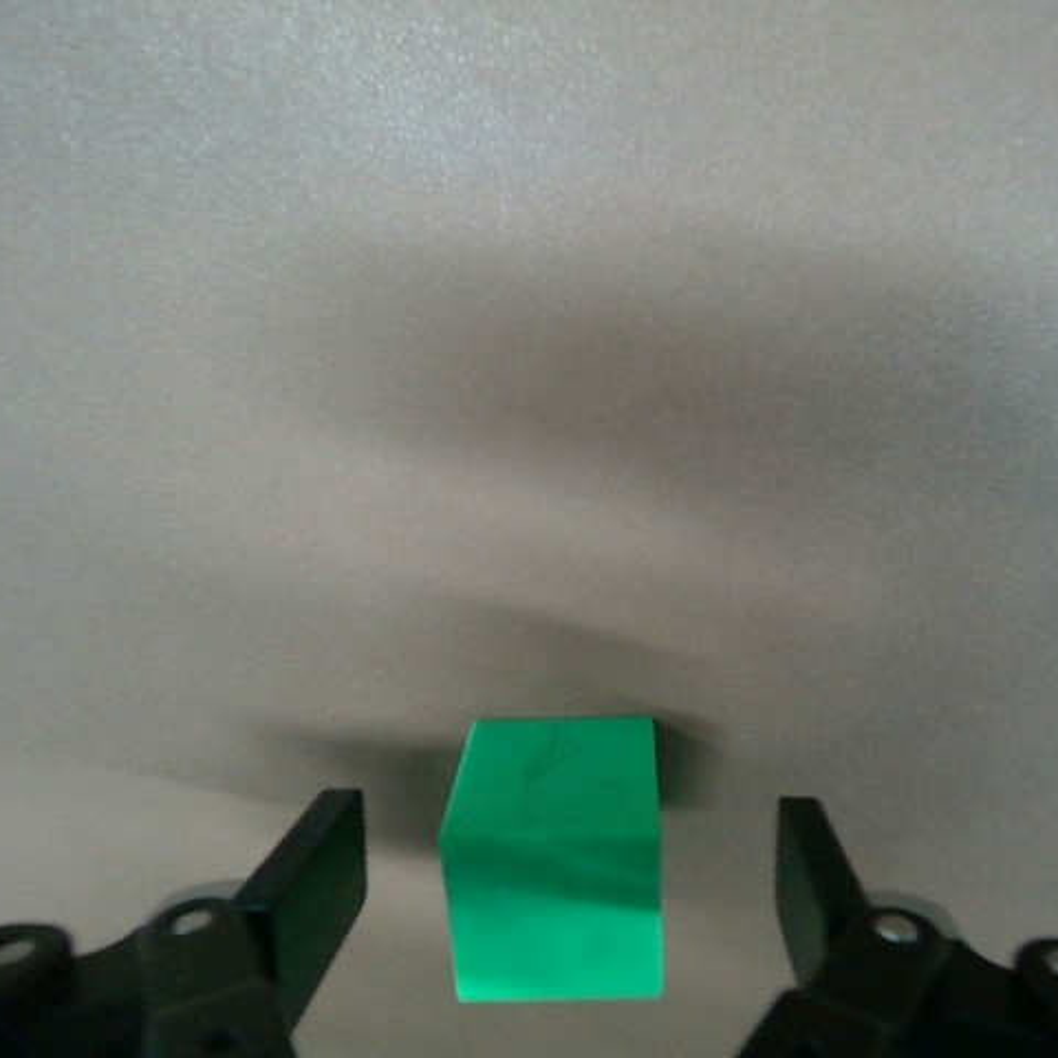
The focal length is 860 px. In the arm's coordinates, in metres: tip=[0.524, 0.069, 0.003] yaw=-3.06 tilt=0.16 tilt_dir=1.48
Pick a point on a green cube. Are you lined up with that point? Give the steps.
Green cube: at (554, 854)
Where the gripper would land: (570, 861)
Error right in the image: about 0.002 m
Error up in the image: about 0.023 m
Image right, in the arm's axes = (cos(yaw), sin(yaw)) = (cos(-3.06), sin(-3.06)) = (-0.997, -0.082)
Image up, in the arm's axes = (-sin(yaw), cos(yaw)) = (0.082, -0.997)
Move = error right * image right + error up * image up = 0.002 * (-0.997, -0.082) + 0.023 * (0.082, -0.997) = (0.000, -0.023) m
Goal = tip + move = (0.524, 0.069) + (0.000, -0.023) = (0.524, 0.046) m
Distance to move = sqrt(0.000^2 + (-0.023)^2) = 0.023 m
Lined up (within 0.02 m)? 0.023 >= 0.02, so no
